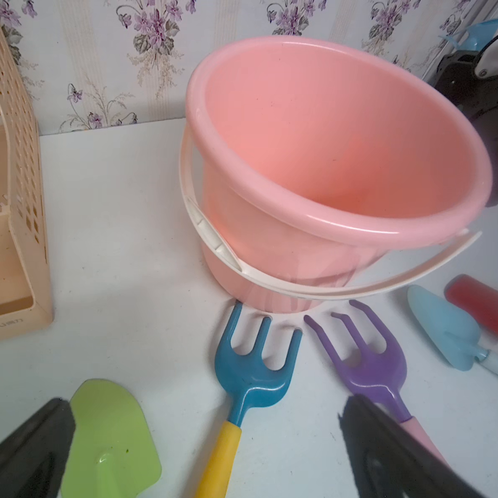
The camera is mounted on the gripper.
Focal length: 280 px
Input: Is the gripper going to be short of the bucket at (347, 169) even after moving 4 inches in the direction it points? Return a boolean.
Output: True
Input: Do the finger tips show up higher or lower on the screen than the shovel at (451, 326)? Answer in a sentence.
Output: The finger tips are lower in the photo.
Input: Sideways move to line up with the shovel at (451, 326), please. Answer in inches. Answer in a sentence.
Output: My estimate is 10.7 inches to the right.
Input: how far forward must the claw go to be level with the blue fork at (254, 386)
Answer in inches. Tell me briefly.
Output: Roughly 4.3 inches.
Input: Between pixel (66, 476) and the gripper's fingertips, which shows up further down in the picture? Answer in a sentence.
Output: In the picture, pixel (66, 476) appears further down.
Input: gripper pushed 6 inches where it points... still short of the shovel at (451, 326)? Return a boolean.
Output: True
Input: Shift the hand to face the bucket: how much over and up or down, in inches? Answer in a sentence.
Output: Shift 5.9 inches to the right and 0.8 inches up.
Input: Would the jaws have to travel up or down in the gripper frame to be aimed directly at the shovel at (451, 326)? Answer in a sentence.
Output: For pointing at the shovel at (451, 326), the required vertical shift in the gripper's own frame is down.
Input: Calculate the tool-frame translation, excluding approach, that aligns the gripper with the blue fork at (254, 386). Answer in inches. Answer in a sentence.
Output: Aligning the claw with the blue fork at (254, 386) in the gripper's frame takes 1.6 inches to the right and 5.0 inches down.
